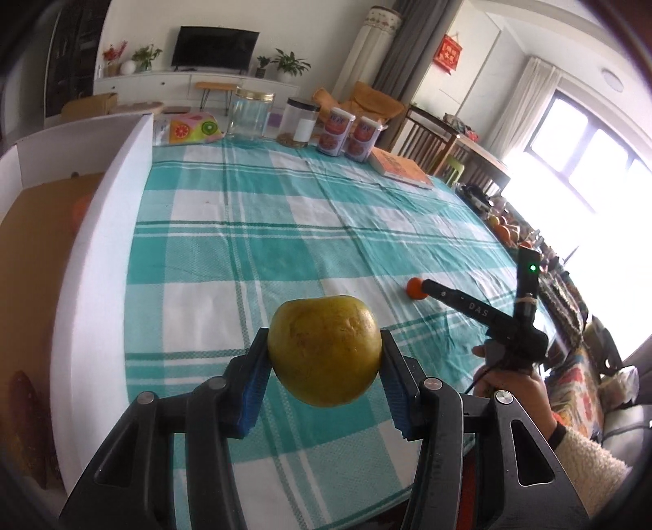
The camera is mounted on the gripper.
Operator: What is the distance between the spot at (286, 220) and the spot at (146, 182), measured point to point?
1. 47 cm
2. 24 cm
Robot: 2.
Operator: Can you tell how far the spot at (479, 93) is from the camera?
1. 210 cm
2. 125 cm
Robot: 1.
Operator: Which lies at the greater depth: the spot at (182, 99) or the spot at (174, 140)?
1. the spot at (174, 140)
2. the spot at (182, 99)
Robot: 2.
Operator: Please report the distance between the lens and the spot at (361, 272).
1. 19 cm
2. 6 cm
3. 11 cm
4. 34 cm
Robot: 4.
